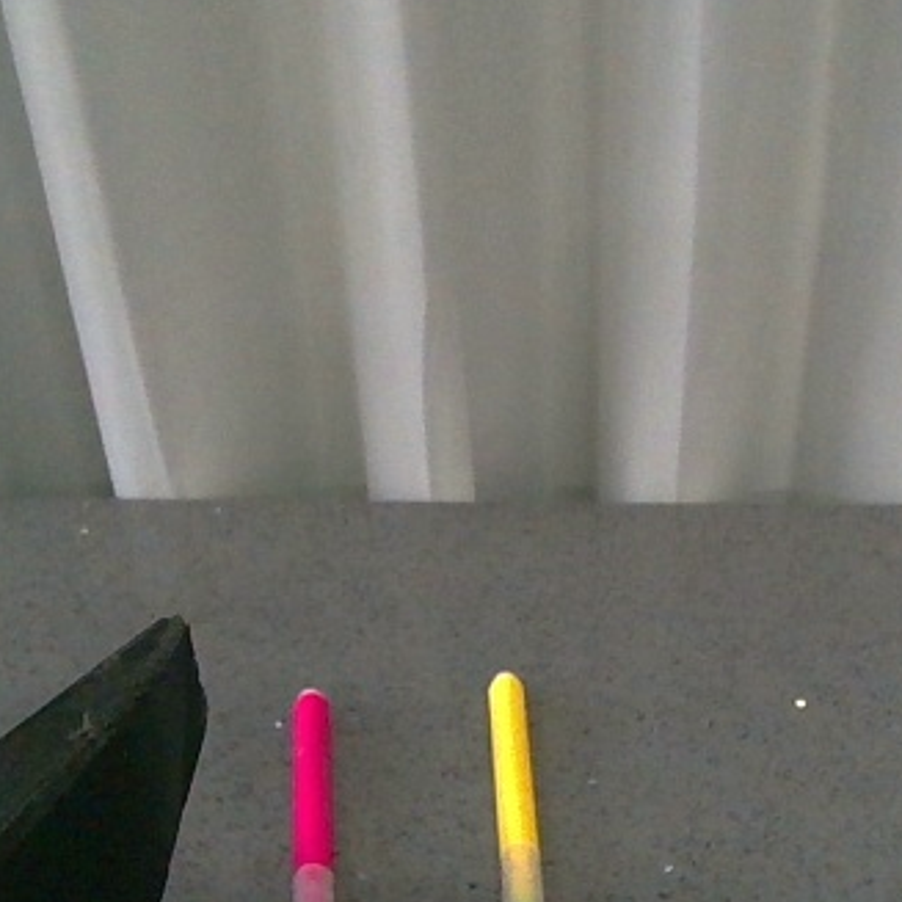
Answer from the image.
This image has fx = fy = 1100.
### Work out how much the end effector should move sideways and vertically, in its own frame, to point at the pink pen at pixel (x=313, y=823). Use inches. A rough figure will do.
Left 4 inches, down 11 inches

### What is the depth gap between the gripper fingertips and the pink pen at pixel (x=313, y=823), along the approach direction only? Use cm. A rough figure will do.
22 centimeters

